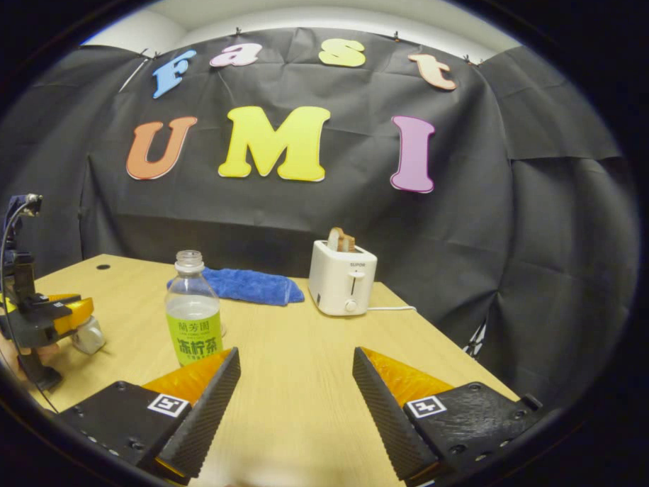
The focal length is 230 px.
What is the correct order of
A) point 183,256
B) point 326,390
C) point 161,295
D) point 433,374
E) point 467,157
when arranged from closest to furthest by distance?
1. point 183,256
2. point 326,390
3. point 433,374
4. point 161,295
5. point 467,157

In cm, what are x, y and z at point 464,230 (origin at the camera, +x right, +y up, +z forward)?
(48.9, 5.4, 68.1)

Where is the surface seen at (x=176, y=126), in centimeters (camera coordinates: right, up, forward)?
(-57.7, 55.1, 65.1)

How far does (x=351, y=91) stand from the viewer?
0.656 meters

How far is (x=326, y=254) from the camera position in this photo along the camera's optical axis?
20.35 inches

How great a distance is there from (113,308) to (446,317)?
3.350 ft

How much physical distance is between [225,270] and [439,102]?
1022 millimetres

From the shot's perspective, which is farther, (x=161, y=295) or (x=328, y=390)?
(x=161, y=295)

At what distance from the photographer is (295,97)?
660mm

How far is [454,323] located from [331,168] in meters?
0.779

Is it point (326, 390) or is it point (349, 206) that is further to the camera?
point (349, 206)

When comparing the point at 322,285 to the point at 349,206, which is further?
the point at 349,206

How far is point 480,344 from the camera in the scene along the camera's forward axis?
29.42 inches

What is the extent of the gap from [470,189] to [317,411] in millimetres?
825

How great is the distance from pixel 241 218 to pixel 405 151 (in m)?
0.591

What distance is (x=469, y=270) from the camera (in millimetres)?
692

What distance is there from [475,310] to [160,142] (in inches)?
57.39

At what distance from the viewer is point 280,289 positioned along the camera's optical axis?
58.2 centimetres

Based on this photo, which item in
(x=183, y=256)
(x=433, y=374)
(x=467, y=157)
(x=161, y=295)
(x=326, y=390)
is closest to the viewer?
(x=183, y=256)

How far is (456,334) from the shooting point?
72.7 centimetres

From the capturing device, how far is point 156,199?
672 mm

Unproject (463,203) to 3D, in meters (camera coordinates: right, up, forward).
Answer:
(0.486, 0.158, 0.669)

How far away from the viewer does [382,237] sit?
726 millimetres
